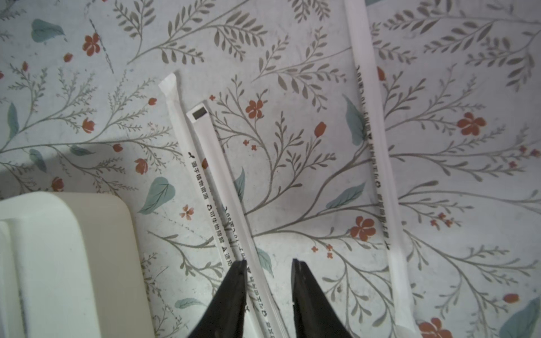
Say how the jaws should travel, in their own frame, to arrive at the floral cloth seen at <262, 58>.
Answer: left by 0.6 cm, up by 9.2 cm and forward by 9.1 cm
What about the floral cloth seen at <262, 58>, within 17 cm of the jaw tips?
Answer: yes
